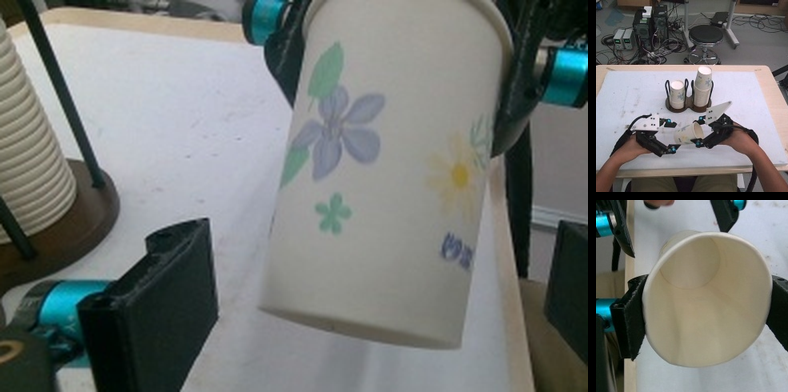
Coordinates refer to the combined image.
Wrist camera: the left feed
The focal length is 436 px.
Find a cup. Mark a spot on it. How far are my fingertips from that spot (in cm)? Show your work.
Where the fingertips would meet: pixel (378, 269), depth ~ 11.4 cm
Cup: pixel (388, 170), depth ~ 9.5 cm
Forward = object depth - fingertip depth = 9.5 - 11.4 = -1.9 cm
Right of the fingertips ~ 0.1 cm
Down from the fingertips ~ -2.2 cm
Straight-line distance = sqrt(forward**2 + right**2 + down**2) = sqrt((-1.9)**2 + 0.1**2 + (-2.2)**2) = 2.9 cm
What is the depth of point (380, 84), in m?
0.097
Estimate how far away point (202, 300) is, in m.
0.094
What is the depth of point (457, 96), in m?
0.100
